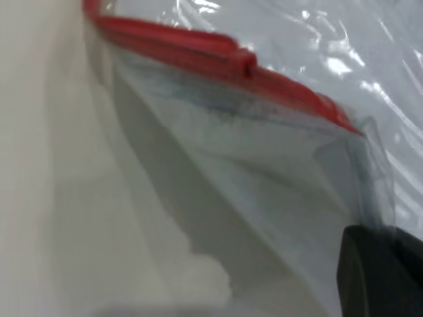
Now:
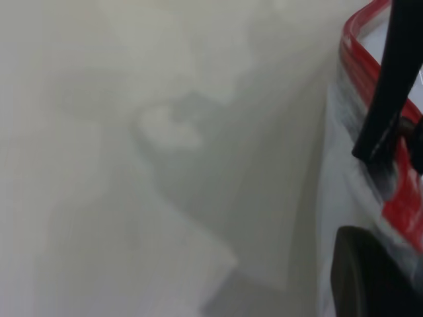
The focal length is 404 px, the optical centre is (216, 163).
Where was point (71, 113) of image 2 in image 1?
out of view
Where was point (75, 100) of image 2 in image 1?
out of view
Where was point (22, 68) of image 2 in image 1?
out of view
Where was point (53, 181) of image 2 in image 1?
out of view
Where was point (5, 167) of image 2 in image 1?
out of view
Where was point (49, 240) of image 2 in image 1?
out of view
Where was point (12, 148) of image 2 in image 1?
out of view
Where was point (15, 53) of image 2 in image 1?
out of view
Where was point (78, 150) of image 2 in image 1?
out of view
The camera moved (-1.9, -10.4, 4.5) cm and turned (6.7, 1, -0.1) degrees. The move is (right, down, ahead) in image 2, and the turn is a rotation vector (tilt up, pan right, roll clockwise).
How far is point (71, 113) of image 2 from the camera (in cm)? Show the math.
Same point in image 1: out of view, so can't triangulate
Depth ≈ 22.9 cm
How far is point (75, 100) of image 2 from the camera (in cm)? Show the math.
Same point in image 1: out of view, so can't triangulate
Depth ≈ 23.3 cm
